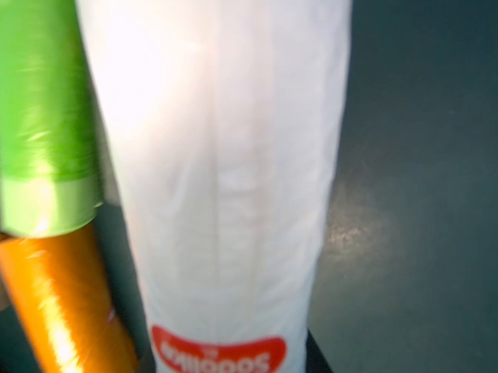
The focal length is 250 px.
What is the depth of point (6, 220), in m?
0.126
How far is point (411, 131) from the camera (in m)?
0.123
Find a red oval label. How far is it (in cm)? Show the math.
Position in the image: (188, 353)
Edge pixels: (157, 352), (280, 363)
Span in pixels = sqrt((280 - 157)^2 + (363 - 352)^2) = 123 px
Real span: about 2.8 cm
Distance from the camera = focal length * real span / span in pixels = 250 * 2.8 / 123 = 5.7 cm
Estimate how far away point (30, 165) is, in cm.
11.8
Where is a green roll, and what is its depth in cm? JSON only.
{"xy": [46, 164], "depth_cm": 12.0}
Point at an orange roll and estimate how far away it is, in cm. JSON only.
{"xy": [51, 270], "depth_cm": 13.8}
